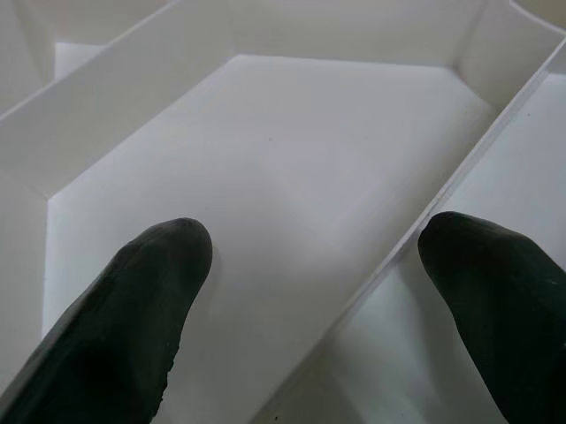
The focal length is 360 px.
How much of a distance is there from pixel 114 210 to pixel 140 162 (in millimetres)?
26

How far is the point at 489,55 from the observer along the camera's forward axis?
0.142 meters

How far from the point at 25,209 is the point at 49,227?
0.035 feet

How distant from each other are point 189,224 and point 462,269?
2.67 inches

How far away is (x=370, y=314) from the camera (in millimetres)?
103

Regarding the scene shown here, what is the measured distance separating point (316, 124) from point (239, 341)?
94 mm

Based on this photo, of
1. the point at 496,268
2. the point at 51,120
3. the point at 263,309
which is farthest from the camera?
the point at 51,120

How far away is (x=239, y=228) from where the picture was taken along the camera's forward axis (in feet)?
0.419

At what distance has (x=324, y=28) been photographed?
0.169 meters

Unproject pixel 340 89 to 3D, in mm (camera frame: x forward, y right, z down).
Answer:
(162, 25, -55)

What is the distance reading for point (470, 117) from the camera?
0.458 ft

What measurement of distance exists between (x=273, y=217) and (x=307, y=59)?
0.310 ft

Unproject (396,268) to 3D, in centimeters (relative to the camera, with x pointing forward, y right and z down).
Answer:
(10.9, 3.4, 1.8)

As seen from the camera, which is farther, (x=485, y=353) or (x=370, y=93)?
(x=370, y=93)

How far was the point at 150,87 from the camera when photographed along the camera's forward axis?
166 millimetres

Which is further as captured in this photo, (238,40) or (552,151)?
(238,40)

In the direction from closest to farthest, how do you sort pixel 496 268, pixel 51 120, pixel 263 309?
1. pixel 496 268
2. pixel 263 309
3. pixel 51 120

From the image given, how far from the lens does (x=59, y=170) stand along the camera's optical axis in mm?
151

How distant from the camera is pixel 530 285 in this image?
61 mm

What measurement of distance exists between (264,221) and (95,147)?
8.7cm

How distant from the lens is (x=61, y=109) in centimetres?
14.2

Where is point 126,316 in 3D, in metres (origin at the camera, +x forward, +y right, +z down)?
(0.062, -0.027, 0.018)
